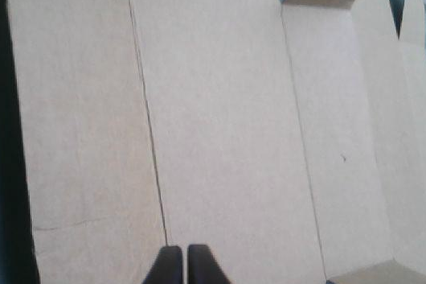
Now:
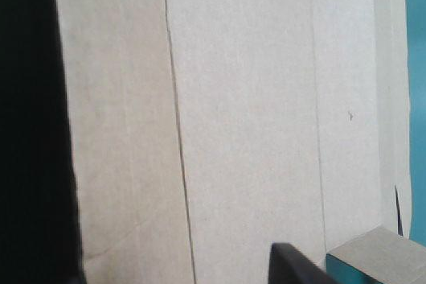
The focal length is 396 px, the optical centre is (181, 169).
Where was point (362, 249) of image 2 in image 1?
[362, 278]
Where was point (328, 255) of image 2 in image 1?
[328, 282]
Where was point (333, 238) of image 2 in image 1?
[333, 267]
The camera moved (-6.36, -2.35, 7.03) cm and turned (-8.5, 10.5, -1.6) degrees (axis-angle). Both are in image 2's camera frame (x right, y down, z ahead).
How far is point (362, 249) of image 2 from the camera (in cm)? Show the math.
Match in image 1: (362, 278)
Lens distortion: small
Without the rotation = (362, 278) rotated by (8.5, -10.5, 1.6) degrees = (274, 216)
Disparity in x = 274 − 362 = -88 px
Pixels from centre = 274 − 181 = 93 px
Depth = (focal length × move right − pixels from centre × move ahead) ÷ disparity = (396 × (-6.36) − 93 × 7.03) ÷ (-88) = (-2518.56 − 653.79) ÷ (-88) = -3172.35 ÷ (-88) = 36.0 cm
